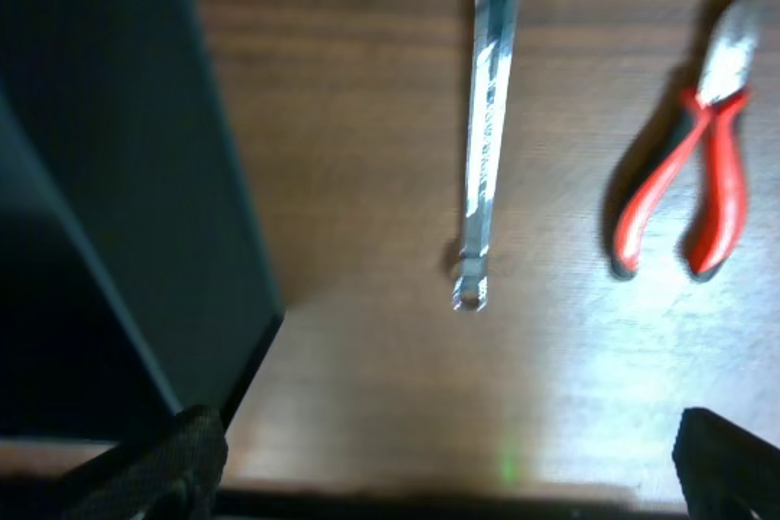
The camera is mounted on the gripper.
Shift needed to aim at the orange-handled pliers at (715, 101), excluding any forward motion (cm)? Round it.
right: 9, up: 5
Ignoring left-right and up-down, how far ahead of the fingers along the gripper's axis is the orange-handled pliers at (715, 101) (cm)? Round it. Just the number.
10
